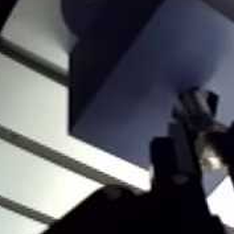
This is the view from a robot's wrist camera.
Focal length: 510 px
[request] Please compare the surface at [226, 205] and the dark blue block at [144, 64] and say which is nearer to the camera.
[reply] the dark blue block at [144, 64]
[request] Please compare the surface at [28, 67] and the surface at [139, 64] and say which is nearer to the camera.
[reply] the surface at [139, 64]
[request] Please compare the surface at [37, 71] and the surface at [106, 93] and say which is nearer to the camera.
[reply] the surface at [106, 93]
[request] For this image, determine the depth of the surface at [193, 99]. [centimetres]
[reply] 19.5 centimetres
